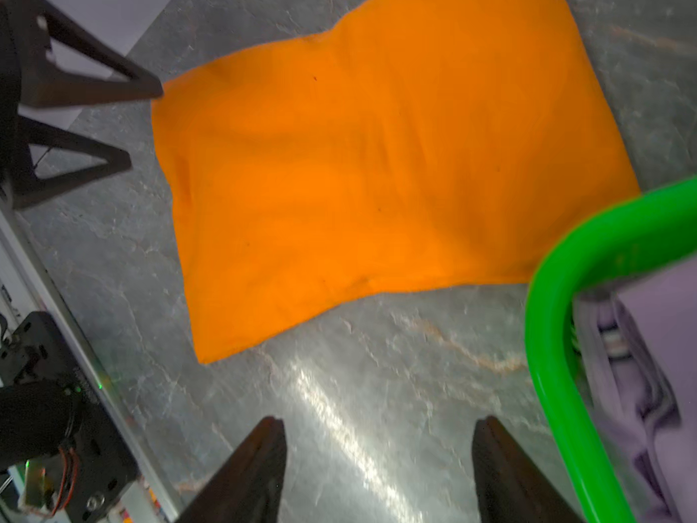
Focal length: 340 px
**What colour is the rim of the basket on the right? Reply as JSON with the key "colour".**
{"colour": "green"}

**How far would I have to move to get from the green basket at (564, 370) to the orange folded pants at (376, 163) in a straight line in centimetres? Tell me briefly.**
The distance is about 18.3 centimetres.

**How far apart are point (284, 244) and point (303, 92) in real space, point to point in centimetres? Tell me briefly.**
roughly 12.3 centimetres

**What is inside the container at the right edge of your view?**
Purple-grey fabric

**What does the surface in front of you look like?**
Grey, marble-patterned surface

**Camera-to-point (344, 428) range in centimetres? Tell me briefly.**
Maybe 26.6 centimetres.

